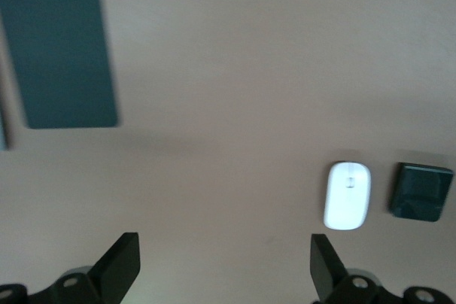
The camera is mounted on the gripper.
gripper lateral delta to the small glossy white oval mouse seen at (350, 177): 17 cm to the right
